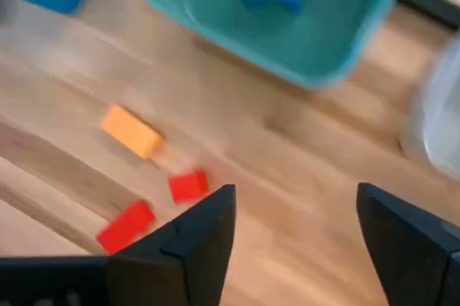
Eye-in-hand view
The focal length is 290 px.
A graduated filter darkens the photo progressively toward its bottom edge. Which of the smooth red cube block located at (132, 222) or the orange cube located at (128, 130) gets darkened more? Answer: the smooth red cube block
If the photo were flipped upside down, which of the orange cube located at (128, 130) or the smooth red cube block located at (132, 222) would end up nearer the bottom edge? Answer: the orange cube
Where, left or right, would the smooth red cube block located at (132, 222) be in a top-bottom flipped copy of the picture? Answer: left
